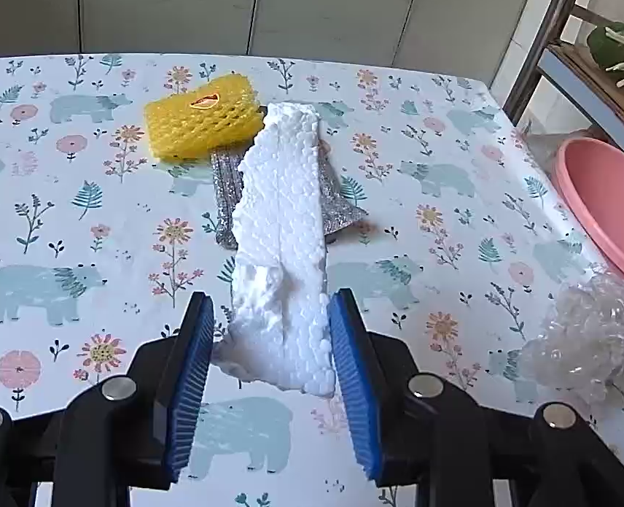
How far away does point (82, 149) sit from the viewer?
272 millimetres

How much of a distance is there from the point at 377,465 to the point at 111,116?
0.309 meters

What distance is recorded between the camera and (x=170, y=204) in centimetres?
26.2

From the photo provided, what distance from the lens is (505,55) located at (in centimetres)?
117.6

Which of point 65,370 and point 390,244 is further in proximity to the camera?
point 390,244

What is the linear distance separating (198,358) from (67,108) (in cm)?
28.4

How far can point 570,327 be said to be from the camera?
17.4 centimetres

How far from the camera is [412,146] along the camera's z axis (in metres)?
0.361

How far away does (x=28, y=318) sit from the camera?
0.191 m

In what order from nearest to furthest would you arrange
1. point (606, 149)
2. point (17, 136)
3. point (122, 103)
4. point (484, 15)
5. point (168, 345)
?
1. point (168, 345)
2. point (17, 136)
3. point (122, 103)
4. point (606, 149)
5. point (484, 15)

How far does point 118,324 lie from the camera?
0.205 meters

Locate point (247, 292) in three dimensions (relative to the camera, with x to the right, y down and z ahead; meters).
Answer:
(-0.018, 0.011, 0.127)

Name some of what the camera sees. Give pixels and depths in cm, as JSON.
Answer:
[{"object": "white foam strip", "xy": [281, 229], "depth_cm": 13.9}]

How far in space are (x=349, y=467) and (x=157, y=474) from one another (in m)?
0.140

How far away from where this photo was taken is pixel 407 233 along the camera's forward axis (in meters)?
0.295

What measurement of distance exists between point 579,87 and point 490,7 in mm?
635

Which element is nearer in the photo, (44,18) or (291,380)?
(291,380)

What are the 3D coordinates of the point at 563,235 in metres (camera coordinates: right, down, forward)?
(0.208, -0.009, 0.331)
